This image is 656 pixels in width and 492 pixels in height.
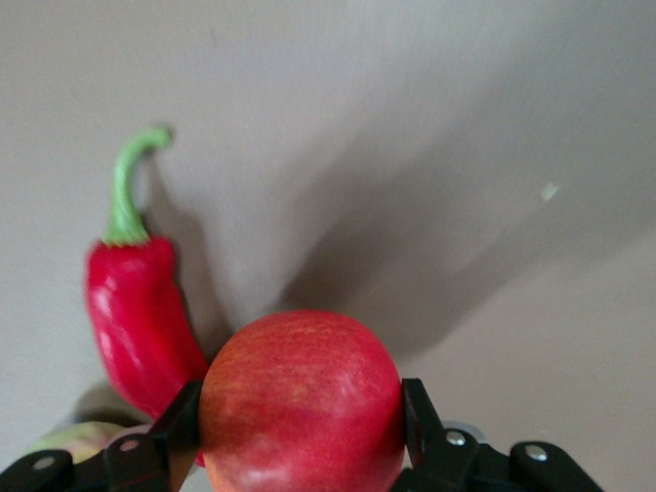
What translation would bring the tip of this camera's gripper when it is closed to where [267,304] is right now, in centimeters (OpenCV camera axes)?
(-2.1, -3.1, 3.5)

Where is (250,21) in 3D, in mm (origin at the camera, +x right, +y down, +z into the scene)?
(-31, -89, 154)

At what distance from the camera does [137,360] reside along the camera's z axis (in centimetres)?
16.4

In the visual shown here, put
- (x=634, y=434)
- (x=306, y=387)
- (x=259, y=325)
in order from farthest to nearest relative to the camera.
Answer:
1. (x=634, y=434)
2. (x=259, y=325)
3. (x=306, y=387)

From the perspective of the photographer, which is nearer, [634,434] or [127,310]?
[127,310]

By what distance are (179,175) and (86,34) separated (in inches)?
2.58

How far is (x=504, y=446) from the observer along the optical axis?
0.22m

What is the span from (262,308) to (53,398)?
14.5cm

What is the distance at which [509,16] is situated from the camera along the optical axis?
0.485 feet

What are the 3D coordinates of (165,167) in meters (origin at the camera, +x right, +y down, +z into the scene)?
(-0.074, -0.036, 0.177)

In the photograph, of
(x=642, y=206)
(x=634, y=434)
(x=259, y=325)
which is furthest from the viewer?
(x=634, y=434)

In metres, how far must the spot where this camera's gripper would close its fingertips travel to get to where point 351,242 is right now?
0.07

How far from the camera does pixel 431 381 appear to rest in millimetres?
208

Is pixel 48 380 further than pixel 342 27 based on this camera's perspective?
Yes

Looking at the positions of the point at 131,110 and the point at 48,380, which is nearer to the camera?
the point at 131,110

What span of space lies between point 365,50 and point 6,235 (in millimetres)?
193

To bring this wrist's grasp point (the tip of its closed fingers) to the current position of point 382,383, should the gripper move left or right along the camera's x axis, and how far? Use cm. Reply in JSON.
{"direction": "right", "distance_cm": 2.9}

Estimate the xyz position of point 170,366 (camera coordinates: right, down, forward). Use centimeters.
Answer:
(-6.9, 5.1, 17.0)

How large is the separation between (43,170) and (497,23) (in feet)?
0.67

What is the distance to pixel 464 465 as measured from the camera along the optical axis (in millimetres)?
96

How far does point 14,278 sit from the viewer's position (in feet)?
0.67

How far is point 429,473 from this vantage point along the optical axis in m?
0.09

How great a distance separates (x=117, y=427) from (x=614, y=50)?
0.30 m

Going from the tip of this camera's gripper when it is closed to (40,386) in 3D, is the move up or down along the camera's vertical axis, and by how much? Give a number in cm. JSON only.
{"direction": "down", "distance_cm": 2.1}

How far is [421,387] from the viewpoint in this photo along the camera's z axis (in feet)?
0.47

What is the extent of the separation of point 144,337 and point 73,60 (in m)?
0.12

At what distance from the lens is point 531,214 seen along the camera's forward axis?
6.83 inches
